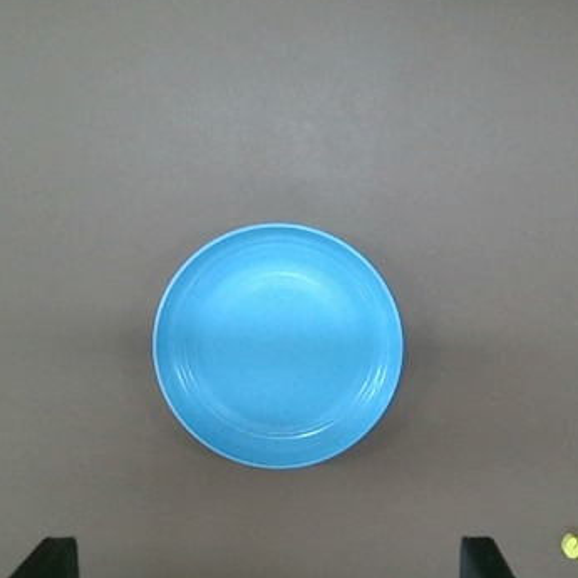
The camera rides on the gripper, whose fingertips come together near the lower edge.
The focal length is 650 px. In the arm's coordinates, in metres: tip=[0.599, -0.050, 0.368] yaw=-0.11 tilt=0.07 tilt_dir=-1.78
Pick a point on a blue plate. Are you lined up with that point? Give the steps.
Blue plate: at (278, 335)
Where the gripper would land: (302, 310)
Gap right in the image ≈ -0.020 m
Gap up in the image ≈ -0.020 m
Image right, in the arm's axes = (cos(yaw), sin(yaw)) = (cos(-0.11), sin(-0.11)) = (0.994, -0.110)
Image up, in the arm's axes = (-sin(yaw), cos(yaw)) = (0.110, 0.994)
Move = gap right · image right + gap up · image up = -0.020 · (0.994, -0.110) + (-0.020) · (0.110, 0.994) = (-0.022, -0.018) m
New position = tip + move = (0.599, -0.050) + (-0.022, -0.018) = (0.577, -0.068) m
Distance to move = √((-0.022)² + (-0.018)²) = 0.028 m
Lined up (within 0.02 m)? 0.028 ≥ 0.02, so no
